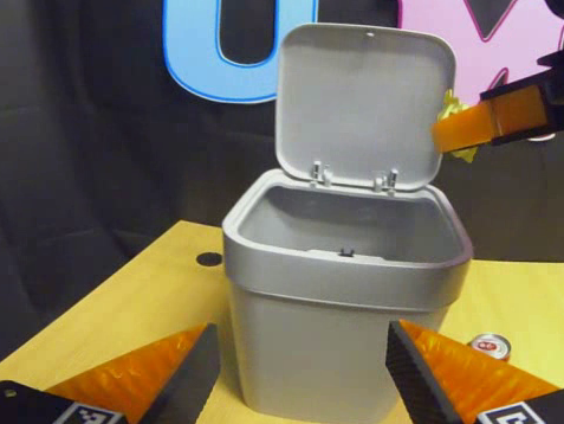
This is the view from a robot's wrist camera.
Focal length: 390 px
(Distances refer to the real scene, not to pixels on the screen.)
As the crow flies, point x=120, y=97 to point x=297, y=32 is 20.1 in.
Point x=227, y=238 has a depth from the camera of 11.6 in.
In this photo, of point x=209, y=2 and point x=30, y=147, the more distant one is point x=30, y=147.
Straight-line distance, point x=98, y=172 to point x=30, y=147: 7.3 in.
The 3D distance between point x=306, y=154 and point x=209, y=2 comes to 15.6 in.
